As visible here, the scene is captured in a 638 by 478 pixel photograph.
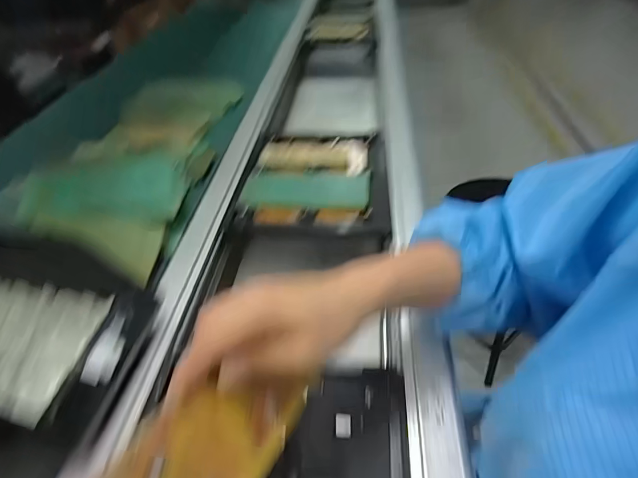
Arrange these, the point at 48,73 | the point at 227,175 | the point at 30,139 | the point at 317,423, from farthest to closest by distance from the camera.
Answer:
1. the point at 48,73
2. the point at 30,139
3. the point at 227,175
4. the point at 317,423

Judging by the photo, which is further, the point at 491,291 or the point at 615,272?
the point at 491,291

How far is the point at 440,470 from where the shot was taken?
0.317m

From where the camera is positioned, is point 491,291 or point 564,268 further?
point 491,291

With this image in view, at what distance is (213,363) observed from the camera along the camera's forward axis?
246 mm

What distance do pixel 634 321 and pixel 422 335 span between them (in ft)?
0.576

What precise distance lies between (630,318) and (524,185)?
151mm

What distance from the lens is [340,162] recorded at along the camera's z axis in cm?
62.8

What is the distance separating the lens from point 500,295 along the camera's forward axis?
31.5cm

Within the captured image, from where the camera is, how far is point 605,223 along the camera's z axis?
246mm

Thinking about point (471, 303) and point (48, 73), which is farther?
point (48, 73)

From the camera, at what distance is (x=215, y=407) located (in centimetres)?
24.4

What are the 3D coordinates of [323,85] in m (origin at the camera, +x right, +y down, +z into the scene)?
(0.014, -0.455, 1.153)

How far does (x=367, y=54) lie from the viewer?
3.602 ft

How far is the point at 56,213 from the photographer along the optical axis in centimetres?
45.1

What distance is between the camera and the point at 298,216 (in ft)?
1.805

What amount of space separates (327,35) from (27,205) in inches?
33.91

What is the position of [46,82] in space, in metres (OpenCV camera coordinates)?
(-1.134, -0.650, 1.623)

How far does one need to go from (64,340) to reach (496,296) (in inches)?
15.80

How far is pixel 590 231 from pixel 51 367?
1.490 feet

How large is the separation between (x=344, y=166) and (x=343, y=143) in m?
0.065

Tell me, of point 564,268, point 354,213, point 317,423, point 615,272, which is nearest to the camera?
point 615,272

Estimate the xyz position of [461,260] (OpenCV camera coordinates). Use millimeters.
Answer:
(114, 18, 313)
